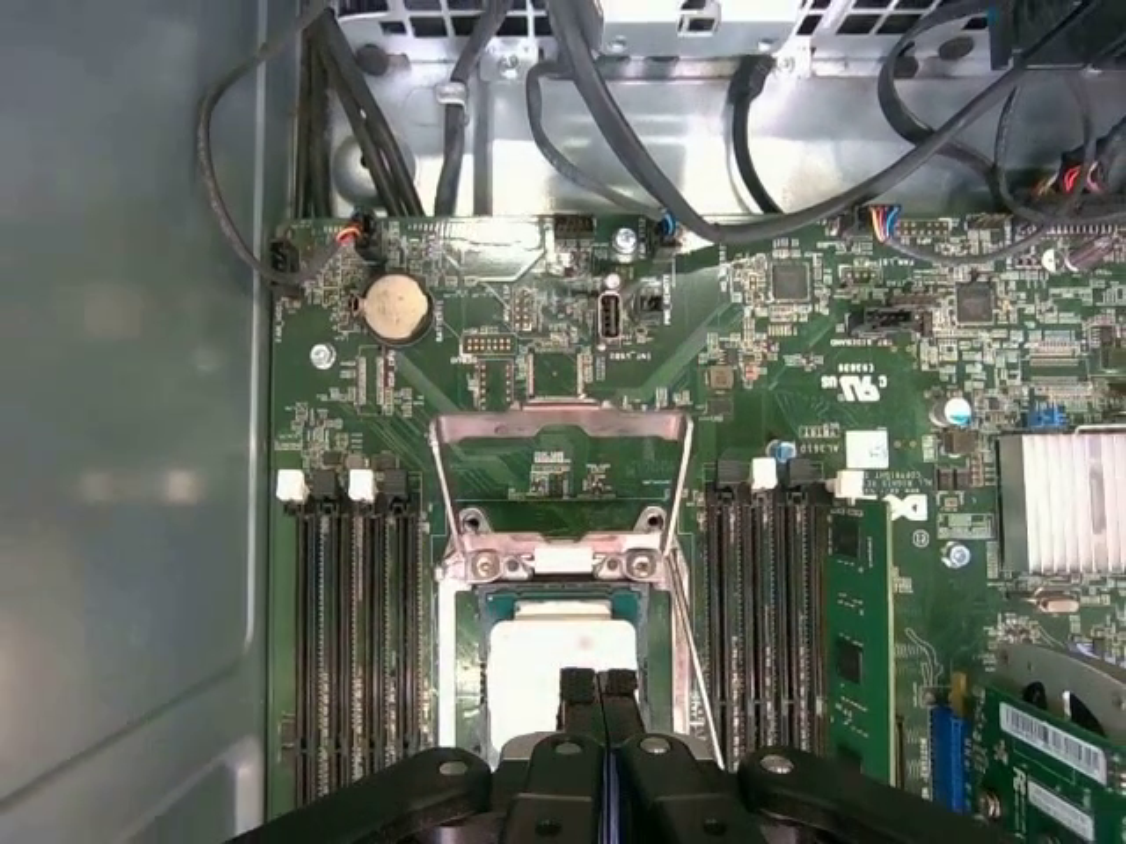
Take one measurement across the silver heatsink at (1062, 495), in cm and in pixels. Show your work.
Actual span ≈ 4.1 cm
Opposite edges: (1062, 435), (1062, 574)
Span in the image = 574 - 435 = 139 px
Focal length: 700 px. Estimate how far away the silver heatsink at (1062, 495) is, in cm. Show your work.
Distance from the camera = focal length * actual span / span in the image = 700 * 4.1 / 139 = 20.6 cm
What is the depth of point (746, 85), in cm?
22.7
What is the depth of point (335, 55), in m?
0.226
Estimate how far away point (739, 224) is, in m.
0.208
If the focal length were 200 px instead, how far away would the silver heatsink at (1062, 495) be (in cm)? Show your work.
Distance from the camera = focal length * actual span / span in the image = 200 * 4.1 / 139 = 5.9 cm
